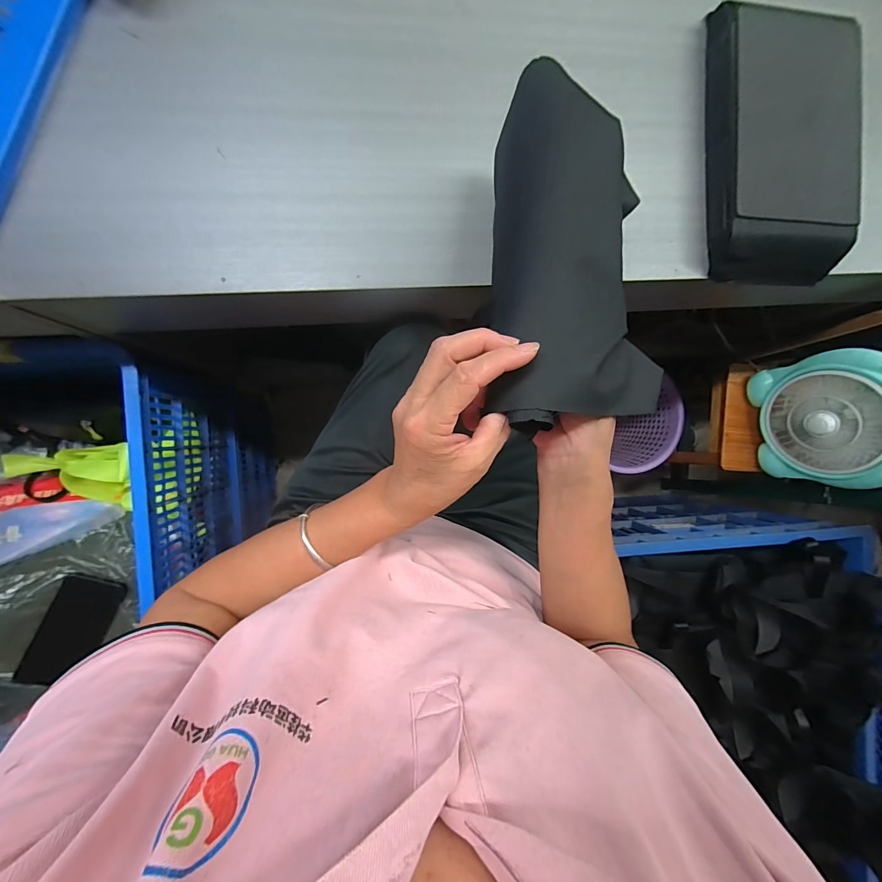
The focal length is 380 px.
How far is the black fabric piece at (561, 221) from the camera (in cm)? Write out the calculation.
Opposite edges: (552, 58), (542, 427)
Actual span across the line of sight ≈ 28.2 cm
Apparent span = √((552 - 542)² + (427 - 58)²) = 369 px
Depth = focal length × actual span / apparent span = 380 × 28.2 / 369 = 29.0 cm
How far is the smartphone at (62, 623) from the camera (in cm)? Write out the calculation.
Opposite edges: (100, 577), (42, 685)
Actual span across the line of sight ≈ 18.7 cm
Apparent span = √((100 - 42)² + (685 - 577)²) = 123 px
Depth = focal length × actual span / apparent span = 380 × 18.7 / 123 = 57.8 cm
